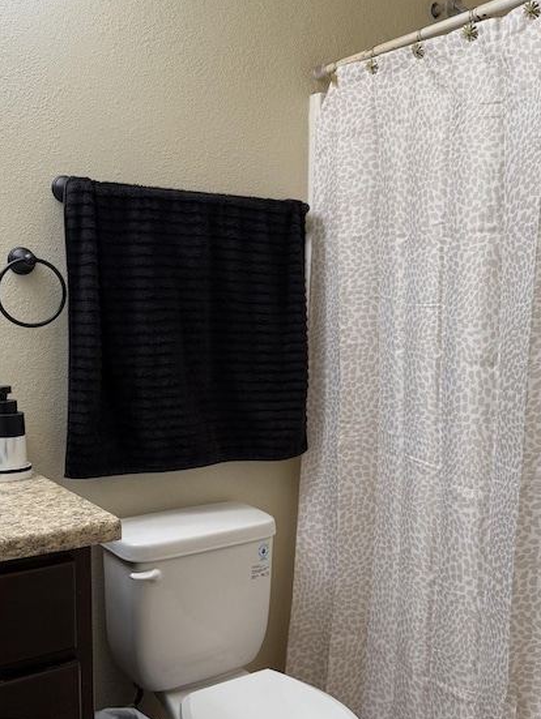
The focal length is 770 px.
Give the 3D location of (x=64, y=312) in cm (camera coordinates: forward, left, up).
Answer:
(177, 47, 11)

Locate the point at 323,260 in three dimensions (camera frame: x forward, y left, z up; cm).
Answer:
(211, -14, 27)

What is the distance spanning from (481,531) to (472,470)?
14 cm

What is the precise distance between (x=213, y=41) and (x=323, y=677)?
1714 millimetres

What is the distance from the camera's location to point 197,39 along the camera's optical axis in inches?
75.6

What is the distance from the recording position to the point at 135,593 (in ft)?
5.41

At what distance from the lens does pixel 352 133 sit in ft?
6.51

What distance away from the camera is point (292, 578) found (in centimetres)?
218

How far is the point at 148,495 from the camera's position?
1904 mm

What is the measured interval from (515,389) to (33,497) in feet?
3.25

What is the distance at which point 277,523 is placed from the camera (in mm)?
2146

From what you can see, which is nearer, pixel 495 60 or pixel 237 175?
pixel 495 60

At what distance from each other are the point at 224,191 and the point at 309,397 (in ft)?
1.94

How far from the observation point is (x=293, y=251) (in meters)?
2.00

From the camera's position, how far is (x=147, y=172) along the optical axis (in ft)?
6.11

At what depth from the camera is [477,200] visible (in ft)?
5.49

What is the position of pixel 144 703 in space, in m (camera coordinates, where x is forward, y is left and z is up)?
(1.90, 0.32, -0.87)

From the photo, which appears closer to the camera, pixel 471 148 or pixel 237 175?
pixel 471 148

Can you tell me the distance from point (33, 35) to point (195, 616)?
1326 mm

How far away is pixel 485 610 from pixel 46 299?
1.19m

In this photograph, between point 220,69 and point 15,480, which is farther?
point 220,69
